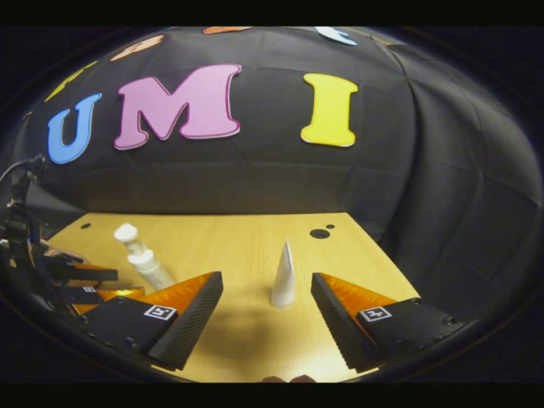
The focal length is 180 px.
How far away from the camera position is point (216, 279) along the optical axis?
12.3cm

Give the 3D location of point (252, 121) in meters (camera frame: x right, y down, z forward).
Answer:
(-0.049, -0.248, 0.411)

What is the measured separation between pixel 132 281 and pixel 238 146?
0.46 m

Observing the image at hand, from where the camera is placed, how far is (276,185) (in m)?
0.52

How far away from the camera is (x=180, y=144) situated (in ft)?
1.36

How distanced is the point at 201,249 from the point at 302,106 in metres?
0.48

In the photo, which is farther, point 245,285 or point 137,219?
point 137,219

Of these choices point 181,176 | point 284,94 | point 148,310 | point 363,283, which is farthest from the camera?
point 181,176

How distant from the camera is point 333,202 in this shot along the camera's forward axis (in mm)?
572

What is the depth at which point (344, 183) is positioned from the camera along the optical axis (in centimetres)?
53.9

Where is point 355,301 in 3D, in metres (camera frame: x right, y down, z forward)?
(0.054, 0.067, 0.084)

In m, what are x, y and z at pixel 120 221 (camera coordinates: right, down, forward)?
(-0.564, 0.056, 0.459)

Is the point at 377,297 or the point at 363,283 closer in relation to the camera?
the point at 377,297

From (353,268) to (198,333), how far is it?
32.9 cm

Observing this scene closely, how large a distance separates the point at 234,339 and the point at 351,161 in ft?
1.89

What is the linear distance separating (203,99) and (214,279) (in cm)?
47.0

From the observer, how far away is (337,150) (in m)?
0.48

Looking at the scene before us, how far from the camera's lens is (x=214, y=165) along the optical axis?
467 mm

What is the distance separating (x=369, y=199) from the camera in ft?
1.91

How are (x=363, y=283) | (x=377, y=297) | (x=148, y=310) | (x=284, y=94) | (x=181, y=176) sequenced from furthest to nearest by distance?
(x=181, y=176) → (x=284, y=94) → (x=363, y=283) → (x=377, y=297) → (x=148, y=310)

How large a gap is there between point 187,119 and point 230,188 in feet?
0.90

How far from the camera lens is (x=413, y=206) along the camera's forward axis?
0.54 meters

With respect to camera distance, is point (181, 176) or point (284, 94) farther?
point (181, 176)
